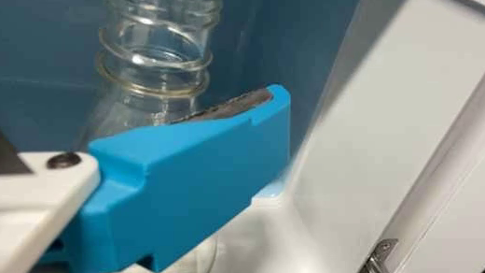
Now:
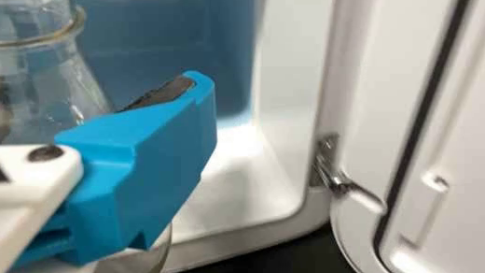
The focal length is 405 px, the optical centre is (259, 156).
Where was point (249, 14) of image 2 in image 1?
[309, 97]
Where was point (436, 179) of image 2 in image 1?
out of view
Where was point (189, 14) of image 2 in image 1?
[221, 69]
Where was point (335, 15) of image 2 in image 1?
[440, 142]
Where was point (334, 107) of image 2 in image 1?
[406, 218]
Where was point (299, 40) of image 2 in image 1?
[384, 148]
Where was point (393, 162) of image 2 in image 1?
out of view
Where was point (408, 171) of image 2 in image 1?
out of view
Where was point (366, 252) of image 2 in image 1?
out of view
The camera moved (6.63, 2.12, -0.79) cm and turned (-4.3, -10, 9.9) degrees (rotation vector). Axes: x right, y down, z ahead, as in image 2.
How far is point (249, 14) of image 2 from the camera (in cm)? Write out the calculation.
Same point in image 1: (309, 97)
Lens distortion: small
Without the rotation = (309, 97) rotated by (4.3, 10, -9.9) degrees = (370, 48)
Shift in x = 370 - 249 = 121 px
Pixels from centre = 370 - 259 = 111 px
Depth = (focal length * move right - pixels from centre * move ahead) / shift = (405 * 6.63 - 111 * (-0.79)) / 121 = (2685.15 - (-87.69)) / 121 = 2772.84 / 121 = 22.9 cm
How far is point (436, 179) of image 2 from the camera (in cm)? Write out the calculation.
Same point in image 1: out of view, so can't triangulate
Estimated depth ~ 15.6 cm
